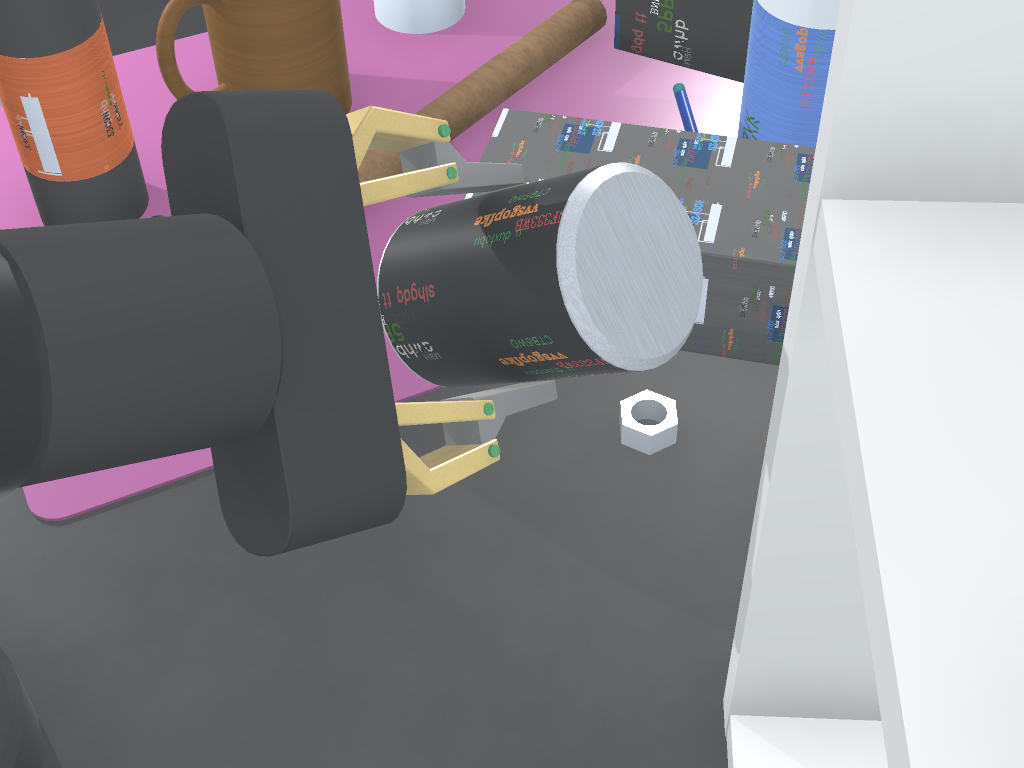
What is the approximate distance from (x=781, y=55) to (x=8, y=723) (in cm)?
48.5

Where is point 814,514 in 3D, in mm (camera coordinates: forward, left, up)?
(442, -96, -42)

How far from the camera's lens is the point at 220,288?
39.7cm

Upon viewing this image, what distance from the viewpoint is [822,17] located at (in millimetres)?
693

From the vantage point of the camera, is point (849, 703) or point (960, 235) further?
point (849, 703)

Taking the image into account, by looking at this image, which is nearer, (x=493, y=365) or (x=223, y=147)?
(x=223, y=147)

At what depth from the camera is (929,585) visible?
26.9cm

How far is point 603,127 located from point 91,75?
26.0cm

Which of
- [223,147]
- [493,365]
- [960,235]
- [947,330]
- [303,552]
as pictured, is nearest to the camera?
[947,330]

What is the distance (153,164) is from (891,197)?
553 mm

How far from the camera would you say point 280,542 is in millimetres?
431

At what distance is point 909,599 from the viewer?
0.266 m

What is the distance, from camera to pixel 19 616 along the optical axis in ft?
1.930

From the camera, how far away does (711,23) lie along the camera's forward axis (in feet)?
2.736

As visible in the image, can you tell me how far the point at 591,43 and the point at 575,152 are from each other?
0.215m

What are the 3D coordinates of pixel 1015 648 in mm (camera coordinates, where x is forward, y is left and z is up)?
(258, -94, -49)

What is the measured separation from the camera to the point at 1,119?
840mm

